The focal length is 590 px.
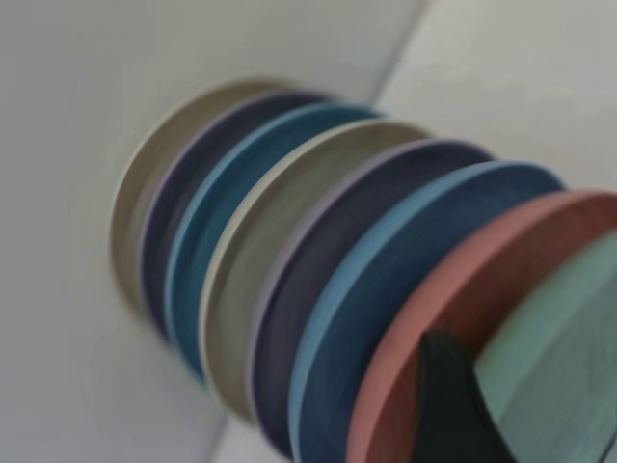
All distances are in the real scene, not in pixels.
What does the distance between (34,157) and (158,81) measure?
0.310ft

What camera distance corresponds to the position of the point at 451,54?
0.48 m

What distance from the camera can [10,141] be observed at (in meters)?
0.36

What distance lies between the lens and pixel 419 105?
48.4 centimetres

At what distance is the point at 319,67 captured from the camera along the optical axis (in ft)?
1.55

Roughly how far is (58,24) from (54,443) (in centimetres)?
27.8

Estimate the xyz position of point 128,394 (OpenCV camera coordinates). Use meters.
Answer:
(-0.139, 0.117, 0.445)

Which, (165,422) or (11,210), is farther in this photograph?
(165,422)

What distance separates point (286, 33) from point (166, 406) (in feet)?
1.00

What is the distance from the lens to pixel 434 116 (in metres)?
0.47

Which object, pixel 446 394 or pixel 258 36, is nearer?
pixel 446 394

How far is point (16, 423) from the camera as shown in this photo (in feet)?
1.30

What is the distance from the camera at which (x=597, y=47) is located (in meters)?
0.41

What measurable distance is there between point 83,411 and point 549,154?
372 millimetres

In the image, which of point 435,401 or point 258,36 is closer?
point 435,401

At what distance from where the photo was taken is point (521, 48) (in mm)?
447

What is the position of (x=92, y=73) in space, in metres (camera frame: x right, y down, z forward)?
(-0.141, -0.105, 0.378)
